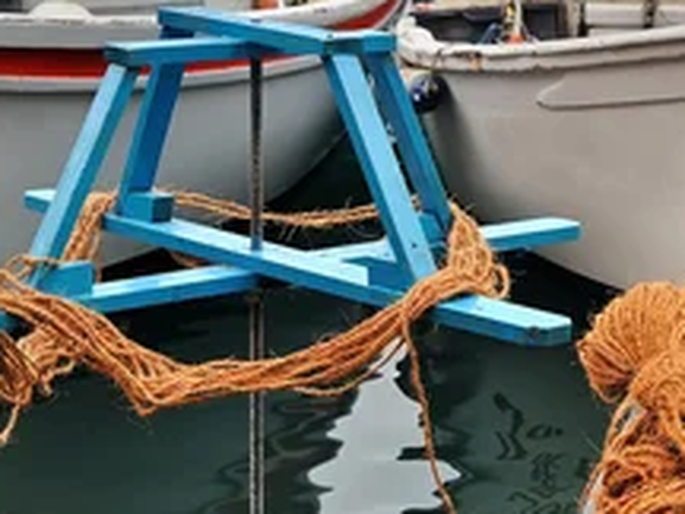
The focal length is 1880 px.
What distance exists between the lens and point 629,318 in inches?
121

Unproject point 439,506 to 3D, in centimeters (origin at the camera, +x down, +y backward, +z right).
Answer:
(96, -722, 37)

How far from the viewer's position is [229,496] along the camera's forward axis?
7.48 m

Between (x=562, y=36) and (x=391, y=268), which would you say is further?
(x=562, y=36)

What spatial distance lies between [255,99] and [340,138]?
8.24 meters

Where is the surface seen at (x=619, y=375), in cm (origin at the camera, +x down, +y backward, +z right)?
(20, -309, 46)

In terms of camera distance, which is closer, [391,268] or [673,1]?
[391,268]

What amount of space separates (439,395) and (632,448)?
5.83 meters

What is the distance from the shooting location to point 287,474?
765 cm

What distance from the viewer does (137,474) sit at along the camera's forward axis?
7.70 m

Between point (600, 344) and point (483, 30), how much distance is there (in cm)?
644

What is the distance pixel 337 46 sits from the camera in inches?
132

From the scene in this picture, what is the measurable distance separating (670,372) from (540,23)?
6721 mm

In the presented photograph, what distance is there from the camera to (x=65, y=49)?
26.6ft

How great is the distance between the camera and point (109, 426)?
809cm

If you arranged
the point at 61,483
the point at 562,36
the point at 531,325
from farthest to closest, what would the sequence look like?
the point at 562,36
the point at 61,483
the point at 531,325

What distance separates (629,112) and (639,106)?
7cm

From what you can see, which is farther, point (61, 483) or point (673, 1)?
point (673, 1)

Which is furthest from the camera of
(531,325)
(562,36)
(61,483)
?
(562,36)

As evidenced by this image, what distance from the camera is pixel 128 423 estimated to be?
8081mm

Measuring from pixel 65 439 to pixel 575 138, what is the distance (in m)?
2.67

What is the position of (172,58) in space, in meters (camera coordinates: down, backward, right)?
(-0.37, -3.53, -0.31)

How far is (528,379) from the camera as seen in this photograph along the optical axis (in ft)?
28.2
